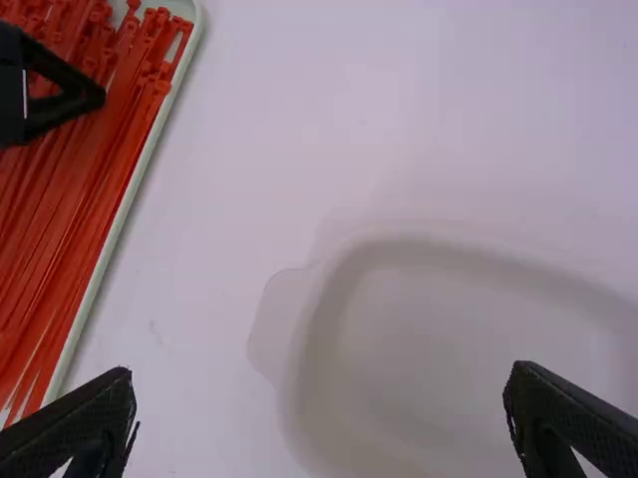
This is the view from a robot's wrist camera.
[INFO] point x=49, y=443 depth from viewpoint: 0.07 meters
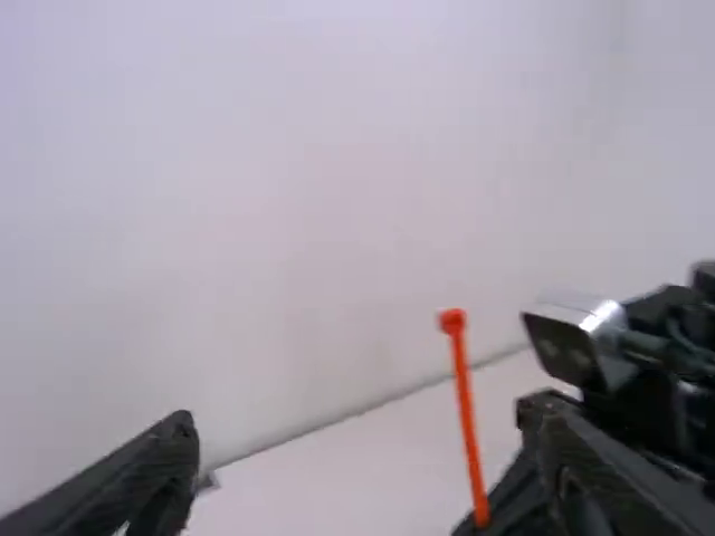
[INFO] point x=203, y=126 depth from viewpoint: 0.45 meters
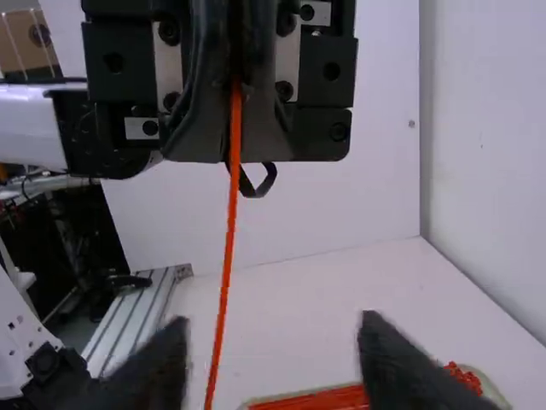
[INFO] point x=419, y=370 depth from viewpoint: 0.07 meters
